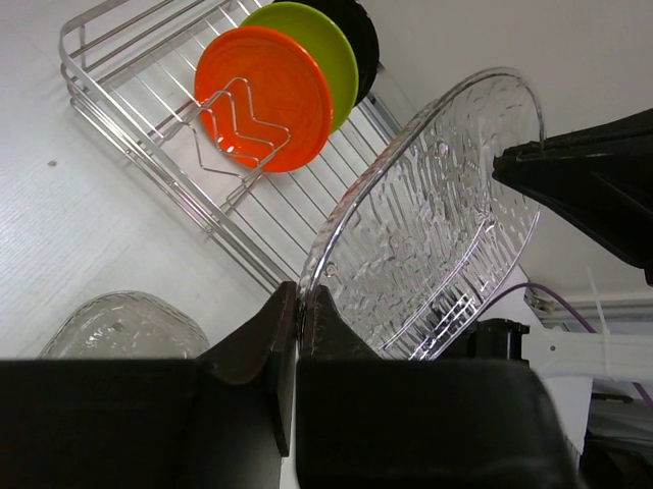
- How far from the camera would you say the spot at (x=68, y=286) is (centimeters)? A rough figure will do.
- 35 cm.
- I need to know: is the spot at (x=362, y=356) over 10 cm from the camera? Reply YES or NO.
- NO.
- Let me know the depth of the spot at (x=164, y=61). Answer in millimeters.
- 440 mm.
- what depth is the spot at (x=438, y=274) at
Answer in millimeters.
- 213 mm.
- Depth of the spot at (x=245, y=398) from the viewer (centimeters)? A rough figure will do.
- 5 cm.
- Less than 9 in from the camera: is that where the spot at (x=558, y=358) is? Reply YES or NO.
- NO.
